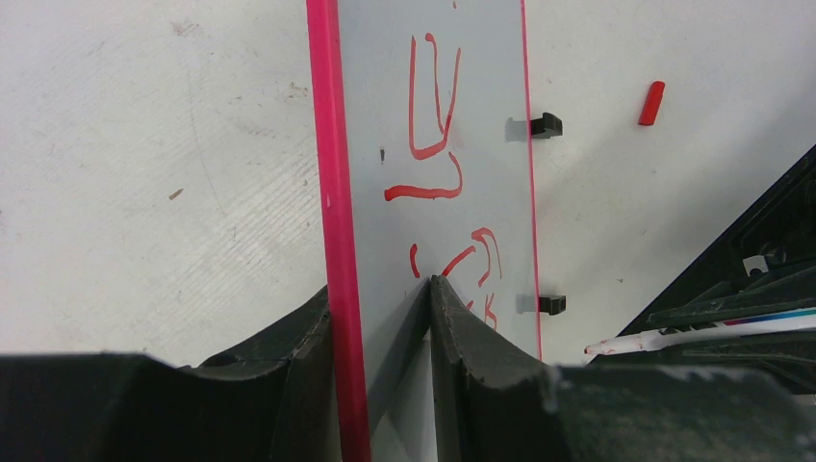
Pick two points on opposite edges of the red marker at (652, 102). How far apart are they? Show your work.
True size ≈ 4.2 cm
Edge pixels: (645, 125), (659, 81)
Apparent size = √((659 - 645)² + (125 - 81)²) = 46 px
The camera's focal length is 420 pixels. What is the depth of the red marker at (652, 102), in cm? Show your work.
Distance = focal length × true size / apparent size = 420 × 4.2 / 46 = 38.3 cm
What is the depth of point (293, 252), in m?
0.342
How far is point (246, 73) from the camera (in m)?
0.331
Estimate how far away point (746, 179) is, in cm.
40.6
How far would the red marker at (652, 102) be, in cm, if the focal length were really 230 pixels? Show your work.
Distance = focal length × true size / apparent size = 230 × 4.2 / 46 = 21.0 cm
